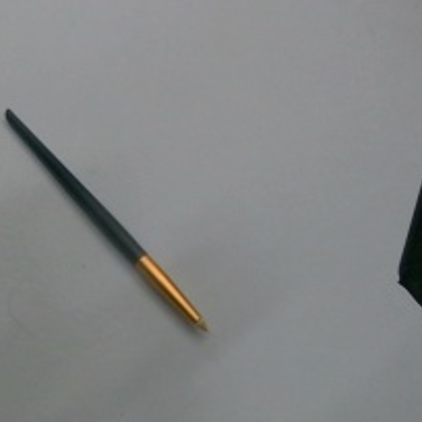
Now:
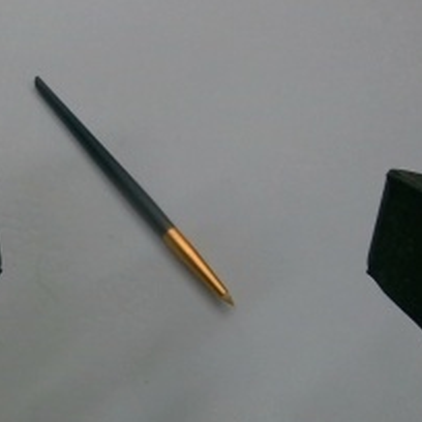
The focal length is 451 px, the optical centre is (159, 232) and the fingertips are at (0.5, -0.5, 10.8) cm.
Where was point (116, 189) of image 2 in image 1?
[88, 219]
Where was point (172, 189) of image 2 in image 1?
[145, 217]
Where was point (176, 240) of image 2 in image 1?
[149, 269]
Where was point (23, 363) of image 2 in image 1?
out of view
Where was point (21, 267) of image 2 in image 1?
out of view
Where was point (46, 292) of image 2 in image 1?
[18, 326]
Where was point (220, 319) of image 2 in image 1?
[199, 349]
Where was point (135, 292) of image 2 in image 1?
[109, 323]
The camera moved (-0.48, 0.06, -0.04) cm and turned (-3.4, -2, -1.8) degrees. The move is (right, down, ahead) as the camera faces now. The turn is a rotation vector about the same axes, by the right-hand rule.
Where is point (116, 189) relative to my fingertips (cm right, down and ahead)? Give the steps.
In image 1: (88, 219)
Lens distortion: small
Without the rotation = (88, 219) rotated by (3.4, 2, 1.8) degrees = (105, 190)
Parallax in x = 105 − 116 = -11 px
Pixels from centre = 105 − 159 = -54 px
Depth = (focal length × move right − pixels from centre × move ahead) ÷ parallax = (451 × (-0.48) − (-54) × (-0.04)) ÷ (-11) = (-216.48 − 2.16) ÷ (-11) = -218.64 ÷ (-11) = 19.9 cm
Right of the camera = (x − centre x) × depth ÷ focal length = (116 − 159) × 19.9 ÷ 451 = -1.9 cm
Down from the camera = (y − centre y) × depth ÷ focal length = (189 − 232) × 19.9 ÷ 451 = -1.9 cm
Offset = (right, down, depth) − fingertips = (-1.9, -1.9, 19.9) − (0.5, -0.5, 10.8) = (-2.4, -1.4, 9.1) cm
Is that point where the fingertips would close? no
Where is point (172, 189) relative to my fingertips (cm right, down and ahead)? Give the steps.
In image 1: (145, 217)
Lens distortion: small
Without the rotation = (145, 217) rotated by (3.4, 2, 1.8) degrees = (162, 190)
Parallax in x = 162 − 172 = -10 px
Pixels from centre = 162 − 159 = 3 px
Depth = (focal length × move right − pixels from centre × move ahead) ÷ parallax = (451 × (-0.48) − 3 × (-0.04)) ÷ (-10) = (-216.48 − (-0.12)) ÷ (-10) = -216.36 ÷ (-10) = 21.6 cm
Right of the camera = (x − centre x) × depth ÷ focal length = (172 − 159) × 21.6 ÷ 451 = 0.6 cm
Down from the camera = (y − centre y) × depth ÷ focal length = (189 − 232) × 21.6 ÷ 451 = -2.1 cm
Offset = (right, down, depth) − fingertips = (0.6, -2.1, 21.6) − (0.5, -0.5, 10.8) = (0.1, -1.6, 10.8) cm
Is that point where the fingertips would close? no
